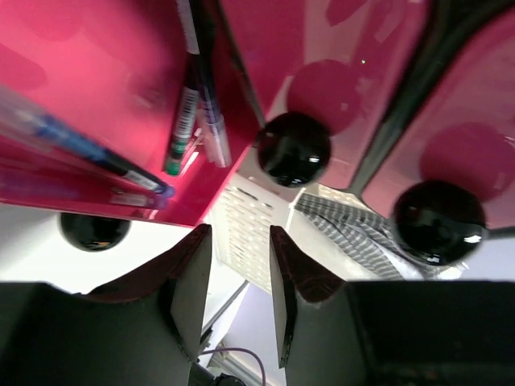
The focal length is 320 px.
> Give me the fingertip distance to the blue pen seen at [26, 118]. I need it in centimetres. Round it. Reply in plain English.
From the fingertips, the distance to the blue pen seen at [26, 118] comes to 9 cm.
